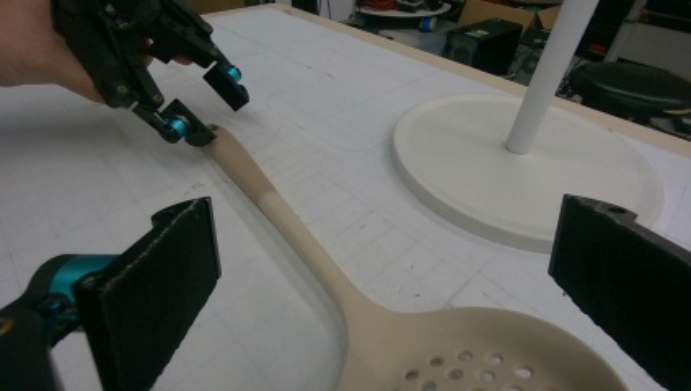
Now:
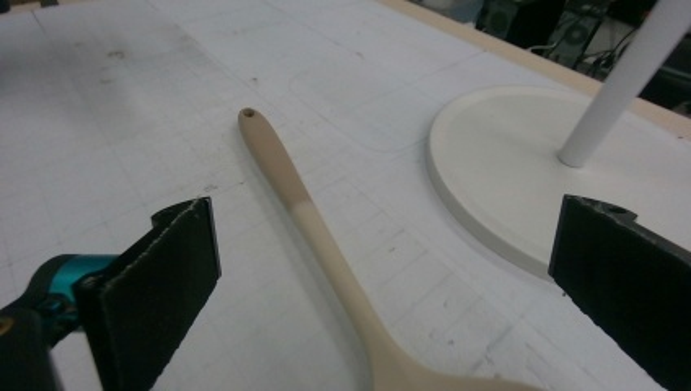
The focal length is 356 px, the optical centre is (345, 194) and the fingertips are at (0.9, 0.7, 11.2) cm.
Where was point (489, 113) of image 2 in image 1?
[445, 115]
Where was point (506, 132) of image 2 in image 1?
[460, 130]
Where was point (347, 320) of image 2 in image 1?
[323, 285]
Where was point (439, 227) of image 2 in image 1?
[404, 207]
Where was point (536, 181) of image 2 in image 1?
[489, 166]
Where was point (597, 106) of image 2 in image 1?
[527, 103]
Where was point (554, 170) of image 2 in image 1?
[503, 157]
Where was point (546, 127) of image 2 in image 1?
[493, 124]
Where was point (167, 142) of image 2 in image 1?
[153, 151]
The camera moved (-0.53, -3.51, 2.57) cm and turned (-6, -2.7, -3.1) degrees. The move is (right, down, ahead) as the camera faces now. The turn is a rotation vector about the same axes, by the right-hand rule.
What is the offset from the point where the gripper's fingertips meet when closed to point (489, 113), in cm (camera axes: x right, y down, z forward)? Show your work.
Same point in image 1: (445, 115)
Lens distortion: small
Without the rotation = (445, 115) rotated by (6, 2.7, 3.1) degrees = (472, 80)
Disparity in y = 80 − 113 = -33 px
Pixels from centre = 80 − 194 = -114 px
Depth = (focal length × move down − pixels from centre × move ahead) ÷ disparity = (356 × (-3.51) − (-114) × 2.57) ÷ (-33) = (-1249.56 − (-292.98)) ÷ (-33) = -956.58 ÷ (-33) = 29.0 cm
Right of the camera ≈ 11.9 cm
Down from the camera ≈ -6.7 cm
From the fingertips = (right, down, depth) − fingertips = (11.9, -6.7, 29.0) − (0.9, 0.7, 11.2) = (11.0, -7.4, 17.8) cm
If I closed now, would that point be between the fingertips? no
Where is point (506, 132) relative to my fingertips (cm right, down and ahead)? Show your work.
Same point in image 1: (460, 130)
Lens distortion: small
Without the rotation = (460, 130) rotated by (6, 2.7, 3.1) degrees = (486, 96)
Disparity in y = 96 − 132 = -36 px
Pixels from centre = 96 − 194 = -98 px
Depth = (focal length × move down − pixels from centre × move ahead) ÷ disparity = (356 × (-3.51) − (-98) × 2.57) ÷ (-36) = (-1249.56 − (-251.86)) ÷ (-36) = -997.7 ÷ (-36) = 27.7 cm
Right of the camera = (x − centre x) × depth ÷ focal length = (506 − 345) × 27.7 ÷ 356 = 12.5 cm
Down from the camera = (y − centre y) × depth ÷ focal length = (132 − 194) × 27.7 ÷ 356 = -4.8 cm
From the fingertips = (right, down, depth) − fingertips = (12.5, -4.8, 27.7) − (0.9, 0.7, 11.2) = (11.6, -5.5, 16.5) cm
If I closed now, would that point be between the fingertips? no
